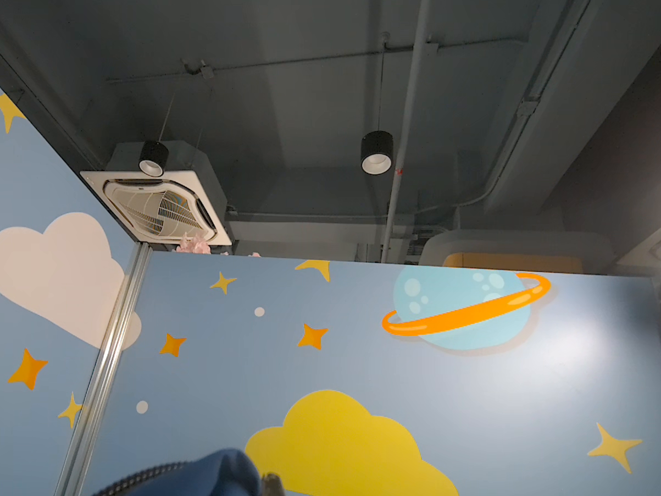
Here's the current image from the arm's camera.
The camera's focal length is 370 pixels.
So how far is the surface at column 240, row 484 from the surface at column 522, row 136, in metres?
Around 2.66 m, point to point.
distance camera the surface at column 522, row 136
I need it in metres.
About 2.44 m from the camera.
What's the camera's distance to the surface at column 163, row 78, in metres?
About 2.62 m.
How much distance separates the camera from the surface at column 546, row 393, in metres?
Looks like 0.69 m.
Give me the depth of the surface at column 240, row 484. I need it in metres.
Depth: 0.08 m.
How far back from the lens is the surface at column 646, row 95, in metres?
I'd estimate 2.54 m.
